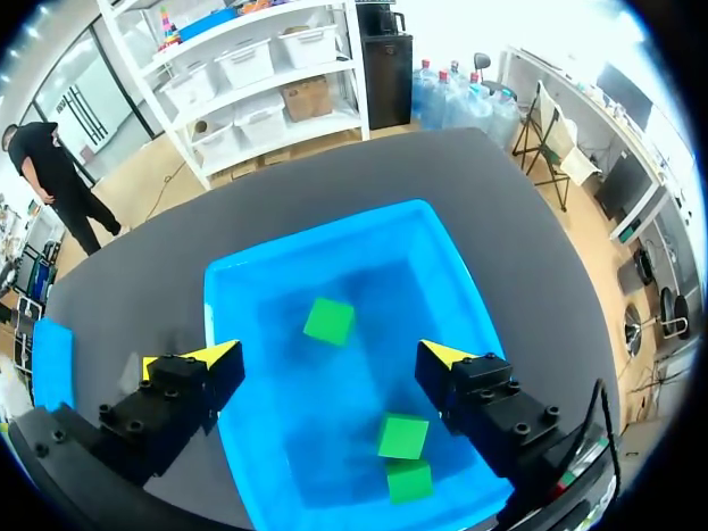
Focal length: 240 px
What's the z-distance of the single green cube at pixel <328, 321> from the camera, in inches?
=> 6.6in.
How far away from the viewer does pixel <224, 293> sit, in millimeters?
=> 159mm.
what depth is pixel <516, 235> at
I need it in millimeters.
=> 223mm.
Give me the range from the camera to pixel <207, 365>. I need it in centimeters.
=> 8.1cm.
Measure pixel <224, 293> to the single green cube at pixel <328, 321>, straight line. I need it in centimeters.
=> 8.1cm.
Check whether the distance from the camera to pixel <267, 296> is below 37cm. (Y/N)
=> Y.
